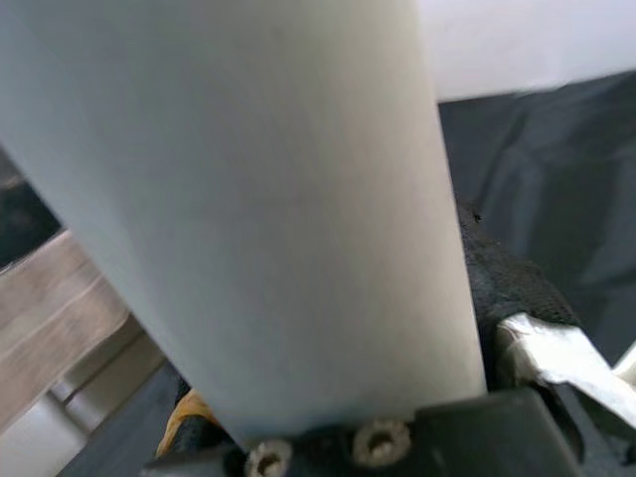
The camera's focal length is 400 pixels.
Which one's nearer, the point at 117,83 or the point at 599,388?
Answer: The point at 117,83 is nearer the lens.
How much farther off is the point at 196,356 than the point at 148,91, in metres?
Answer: Just about 0.022 meters.
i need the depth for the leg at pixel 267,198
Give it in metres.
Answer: Approximately 0.049 meters.
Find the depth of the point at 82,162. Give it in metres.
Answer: The point at 82,162 sits about 0.049 meters away.
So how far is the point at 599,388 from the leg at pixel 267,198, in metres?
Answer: 0.060 meters or so.
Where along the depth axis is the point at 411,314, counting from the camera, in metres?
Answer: It's roughly 0.062 meters from the lens.
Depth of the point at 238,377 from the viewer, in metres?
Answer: About 0.065 meters.
